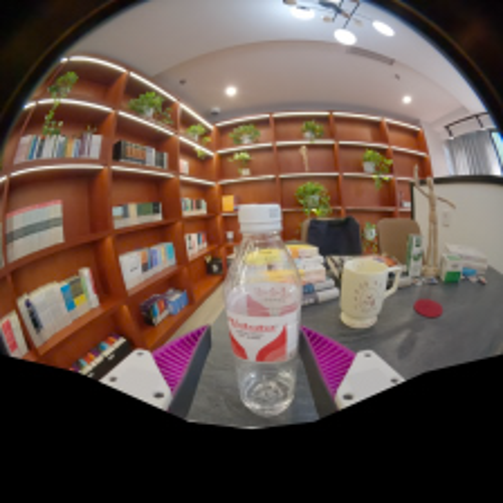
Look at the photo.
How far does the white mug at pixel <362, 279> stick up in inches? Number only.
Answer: 4.4
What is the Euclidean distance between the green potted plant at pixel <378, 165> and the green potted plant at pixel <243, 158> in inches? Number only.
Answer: 69.5
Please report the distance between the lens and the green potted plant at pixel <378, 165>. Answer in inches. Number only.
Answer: 75.7
